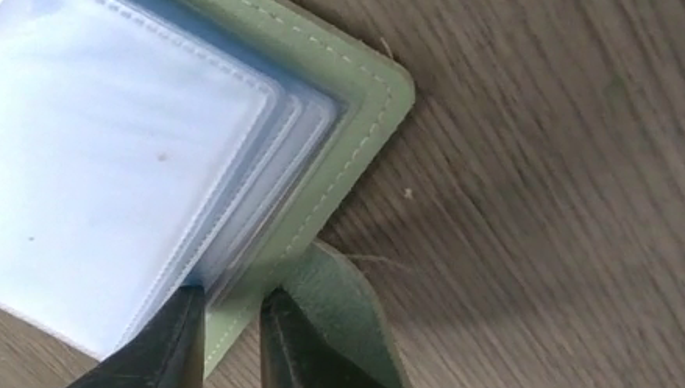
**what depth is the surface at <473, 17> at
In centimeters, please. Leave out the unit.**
10.2

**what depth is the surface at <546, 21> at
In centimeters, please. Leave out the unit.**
10.1

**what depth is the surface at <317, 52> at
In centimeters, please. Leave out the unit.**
10.8

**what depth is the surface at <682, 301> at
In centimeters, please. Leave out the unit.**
12.6

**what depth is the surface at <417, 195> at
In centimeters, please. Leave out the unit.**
12.4

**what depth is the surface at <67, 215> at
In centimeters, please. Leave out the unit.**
12.6

